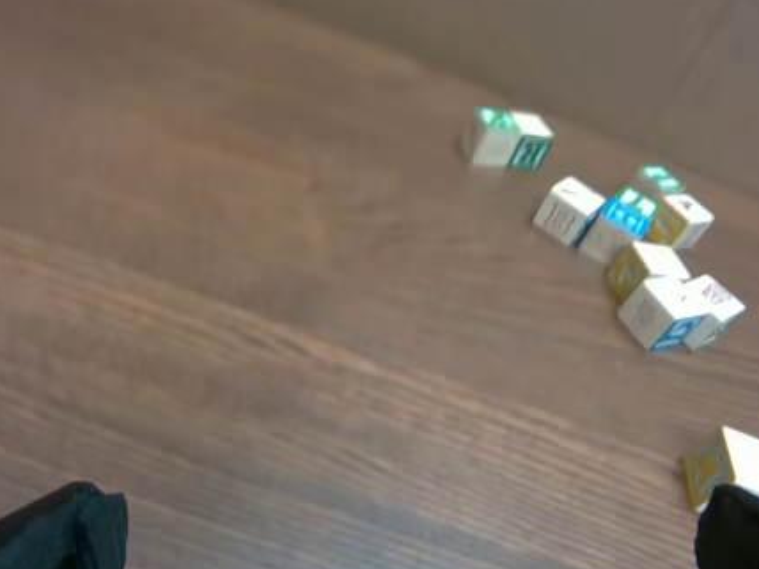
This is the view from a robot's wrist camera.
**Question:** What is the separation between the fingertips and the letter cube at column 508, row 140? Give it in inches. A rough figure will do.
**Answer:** around 15 inches

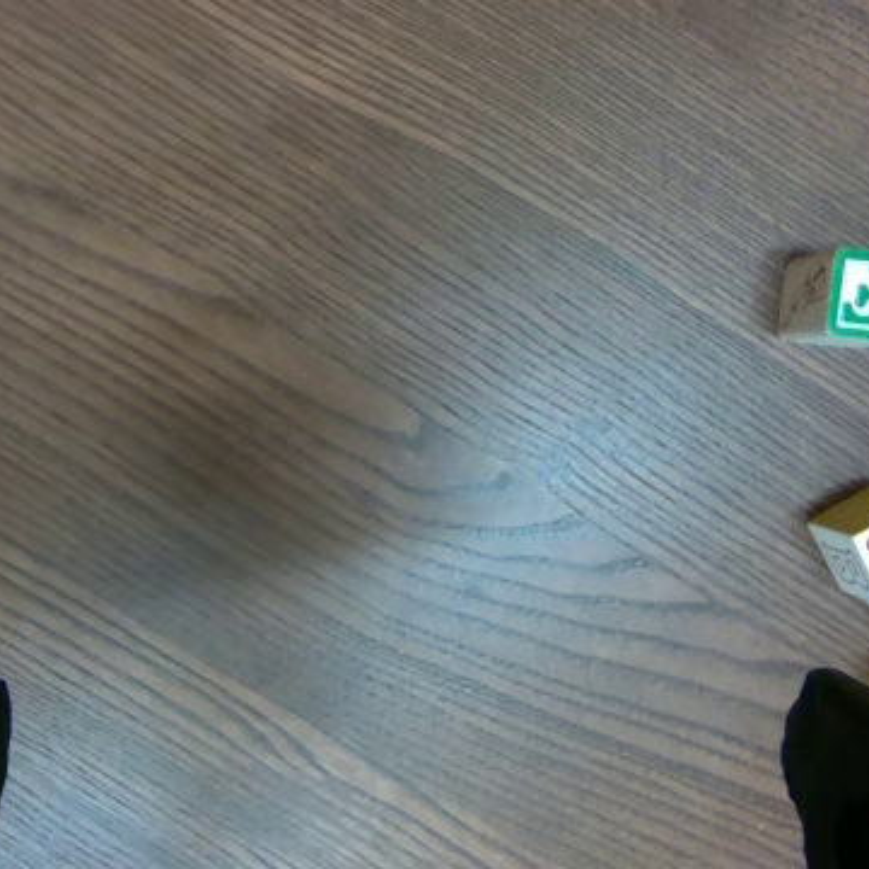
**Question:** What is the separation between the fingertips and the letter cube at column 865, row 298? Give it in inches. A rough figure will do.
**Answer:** around 10 inches

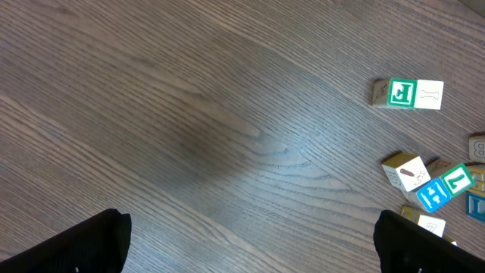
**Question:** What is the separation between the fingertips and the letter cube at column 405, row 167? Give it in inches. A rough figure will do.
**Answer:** around 10 inches

